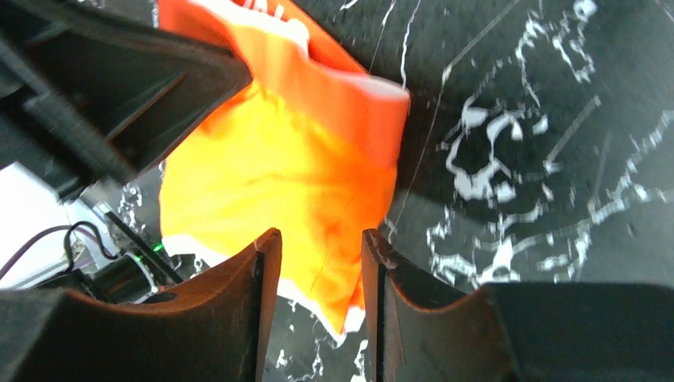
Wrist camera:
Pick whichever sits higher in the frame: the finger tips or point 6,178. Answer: point 6,178
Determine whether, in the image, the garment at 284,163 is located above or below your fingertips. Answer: above
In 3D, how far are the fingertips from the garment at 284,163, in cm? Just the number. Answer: 6.0
